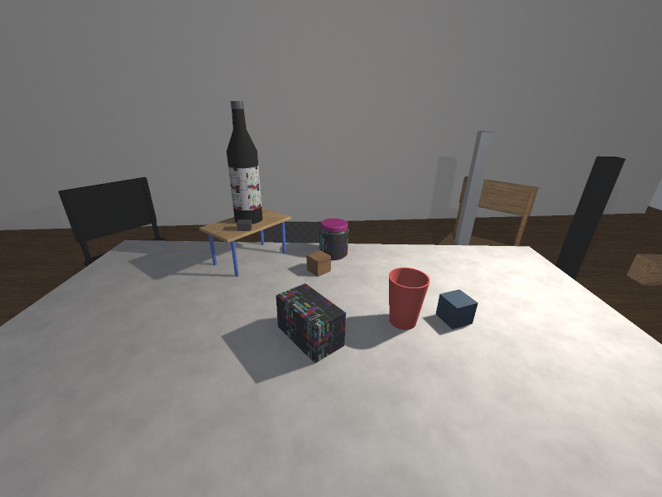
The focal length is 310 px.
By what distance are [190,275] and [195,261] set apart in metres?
0.080

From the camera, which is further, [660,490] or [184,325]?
[184,325]

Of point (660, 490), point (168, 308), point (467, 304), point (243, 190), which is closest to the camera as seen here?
point (660, 490)

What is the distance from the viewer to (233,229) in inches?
31.68

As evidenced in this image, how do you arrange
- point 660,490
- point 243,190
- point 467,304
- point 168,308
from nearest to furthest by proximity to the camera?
point 660,490 < point 467,304 < point 168,308 < point 243,190

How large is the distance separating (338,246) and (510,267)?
1.617 feet

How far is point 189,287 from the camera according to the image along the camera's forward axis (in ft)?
2.515

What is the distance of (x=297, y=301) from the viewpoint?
58.5 cm

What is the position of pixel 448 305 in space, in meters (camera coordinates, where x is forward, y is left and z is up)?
(0.645, -0.243, -0.118)

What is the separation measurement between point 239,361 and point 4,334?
1.562ft

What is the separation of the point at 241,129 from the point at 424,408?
704mm

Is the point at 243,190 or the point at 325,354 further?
the point at 243,190

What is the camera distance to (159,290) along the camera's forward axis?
0.751 m

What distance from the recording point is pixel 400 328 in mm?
640

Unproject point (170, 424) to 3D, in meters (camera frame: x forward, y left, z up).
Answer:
(0.446, 0.230, -0.252)

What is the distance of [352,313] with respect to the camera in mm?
685

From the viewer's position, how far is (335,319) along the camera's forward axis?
1.792 feet

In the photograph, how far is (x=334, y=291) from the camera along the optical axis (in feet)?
2.503

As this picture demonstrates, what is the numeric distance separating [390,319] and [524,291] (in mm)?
380

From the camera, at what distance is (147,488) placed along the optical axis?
1.224 ft

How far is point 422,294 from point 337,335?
7.13 inches

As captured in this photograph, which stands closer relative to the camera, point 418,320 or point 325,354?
point 325,354

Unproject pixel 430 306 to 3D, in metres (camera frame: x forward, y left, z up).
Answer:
(0.712, -0.228, -0.134)
